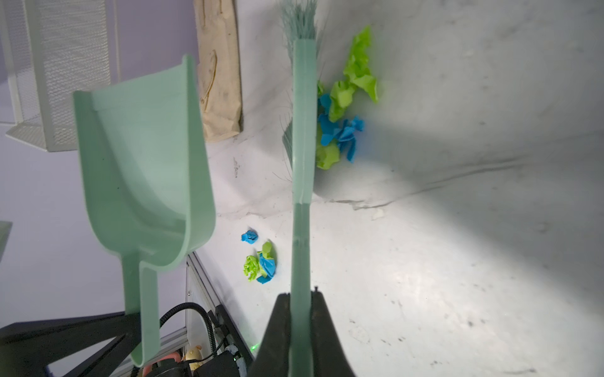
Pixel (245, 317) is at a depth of 32.1 centimetres.
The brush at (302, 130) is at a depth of 8.8 centimetres.
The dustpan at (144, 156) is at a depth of 17.8 centimetres.
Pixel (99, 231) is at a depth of 18.6 centimetres.
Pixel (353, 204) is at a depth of 16.5 centimetres.
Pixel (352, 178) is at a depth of 16.4 centimetres.
